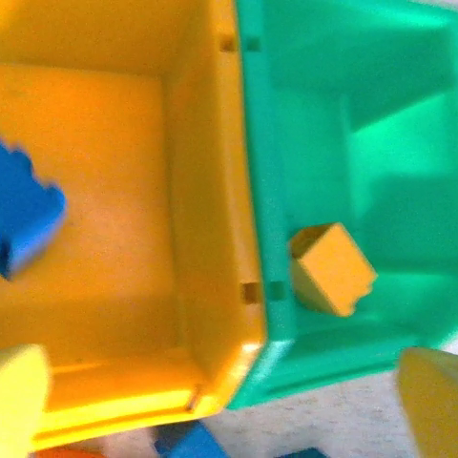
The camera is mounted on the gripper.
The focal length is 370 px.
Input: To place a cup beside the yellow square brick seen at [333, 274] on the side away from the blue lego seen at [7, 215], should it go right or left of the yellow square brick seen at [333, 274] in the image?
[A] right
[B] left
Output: A
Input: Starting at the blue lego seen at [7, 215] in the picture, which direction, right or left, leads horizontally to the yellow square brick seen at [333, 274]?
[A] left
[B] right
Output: B
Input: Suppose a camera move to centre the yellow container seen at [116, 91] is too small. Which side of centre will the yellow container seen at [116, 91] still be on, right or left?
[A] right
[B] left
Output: B
